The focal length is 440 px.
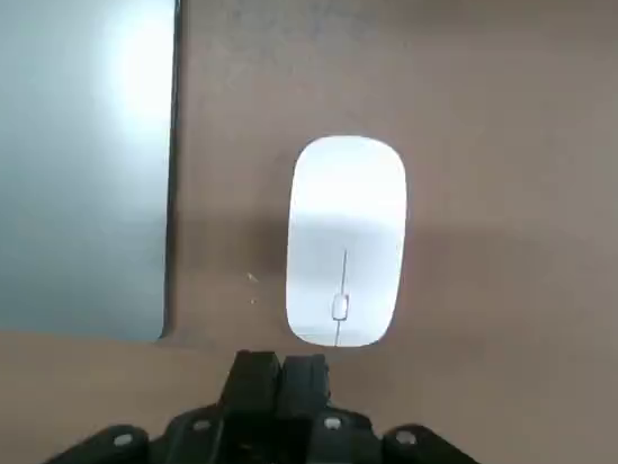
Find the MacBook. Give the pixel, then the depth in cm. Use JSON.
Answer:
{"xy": [59, 146], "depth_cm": 22.0}

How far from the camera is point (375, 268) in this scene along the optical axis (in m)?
0.224

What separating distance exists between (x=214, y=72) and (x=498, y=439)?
26.3 cm

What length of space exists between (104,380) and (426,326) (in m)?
0.186

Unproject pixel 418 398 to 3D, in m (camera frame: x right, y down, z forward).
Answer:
(0.064, 0.097, 0.251)

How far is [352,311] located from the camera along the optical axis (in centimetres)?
22.9

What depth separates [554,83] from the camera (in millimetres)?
224

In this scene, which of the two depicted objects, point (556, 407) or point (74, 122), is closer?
point (74, 122)

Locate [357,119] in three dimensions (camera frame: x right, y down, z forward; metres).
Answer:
(0.025, -0.058, 0.226)

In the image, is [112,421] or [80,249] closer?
[80,249]

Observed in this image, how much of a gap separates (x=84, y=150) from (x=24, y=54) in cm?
5.3

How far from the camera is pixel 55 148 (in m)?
0.220

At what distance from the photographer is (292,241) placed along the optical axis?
22.1 centimetres

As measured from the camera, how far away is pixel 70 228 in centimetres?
22.7

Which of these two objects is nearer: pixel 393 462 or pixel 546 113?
pixel 393 462

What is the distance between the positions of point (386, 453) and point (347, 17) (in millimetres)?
200

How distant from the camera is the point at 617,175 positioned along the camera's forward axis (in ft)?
0.760

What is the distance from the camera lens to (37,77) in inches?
8.45

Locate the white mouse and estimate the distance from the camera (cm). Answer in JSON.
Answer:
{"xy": [346, 239], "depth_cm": 22.1}
